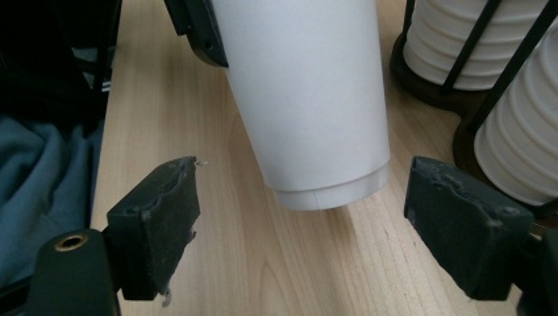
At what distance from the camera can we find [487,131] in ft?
0.585

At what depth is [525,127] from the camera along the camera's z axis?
0.146 metres

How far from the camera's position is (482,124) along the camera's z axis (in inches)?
7.53

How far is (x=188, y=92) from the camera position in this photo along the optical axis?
0.277 meters

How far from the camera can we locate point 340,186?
0.131 m

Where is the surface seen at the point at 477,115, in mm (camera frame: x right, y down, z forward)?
(134, -29, 191)

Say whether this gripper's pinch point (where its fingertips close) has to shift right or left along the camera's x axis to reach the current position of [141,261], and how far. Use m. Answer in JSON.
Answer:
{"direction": "left", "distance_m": 0.040}

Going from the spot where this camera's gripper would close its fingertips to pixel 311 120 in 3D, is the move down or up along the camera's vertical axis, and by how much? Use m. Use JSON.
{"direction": "up", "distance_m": 0.022}

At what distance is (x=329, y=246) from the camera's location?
0.186 meters

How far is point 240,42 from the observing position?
0.118 metres

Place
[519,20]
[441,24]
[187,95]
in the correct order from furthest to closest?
[187,95] > [441,24] > [519,20]

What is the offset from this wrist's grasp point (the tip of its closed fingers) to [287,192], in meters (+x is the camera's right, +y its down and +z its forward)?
(-0.004, 0.011, 0.027)

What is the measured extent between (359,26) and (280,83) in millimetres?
39

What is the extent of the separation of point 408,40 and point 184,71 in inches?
8.35

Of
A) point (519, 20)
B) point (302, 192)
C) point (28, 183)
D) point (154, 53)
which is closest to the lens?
point (302, 192)

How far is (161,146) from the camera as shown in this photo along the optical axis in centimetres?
24.9

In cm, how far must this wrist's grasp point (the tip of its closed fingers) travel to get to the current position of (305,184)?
2.1

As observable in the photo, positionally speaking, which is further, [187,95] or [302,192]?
[187,95]

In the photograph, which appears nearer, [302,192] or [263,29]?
[263,29]

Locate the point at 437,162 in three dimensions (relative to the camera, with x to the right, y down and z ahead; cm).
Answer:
(5.0, 0.2, 8.9)

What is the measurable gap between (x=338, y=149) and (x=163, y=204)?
0.079 metres

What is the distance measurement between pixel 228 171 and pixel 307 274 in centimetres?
9.7

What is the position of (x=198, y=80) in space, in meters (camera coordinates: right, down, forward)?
(-0.080, -0.076, 0.284)

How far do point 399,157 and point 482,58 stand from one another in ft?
0.274

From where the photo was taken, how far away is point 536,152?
145mm

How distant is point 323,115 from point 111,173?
0.669ft
